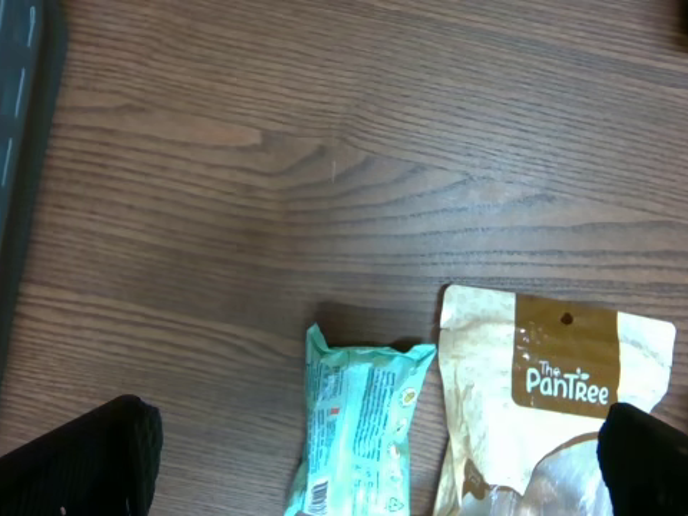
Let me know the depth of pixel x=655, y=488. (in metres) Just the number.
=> 0.075
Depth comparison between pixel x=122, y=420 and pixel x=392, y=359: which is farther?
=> pixel x=392, y=359
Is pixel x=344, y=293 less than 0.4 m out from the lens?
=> Yes
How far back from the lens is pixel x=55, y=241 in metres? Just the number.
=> 0.301
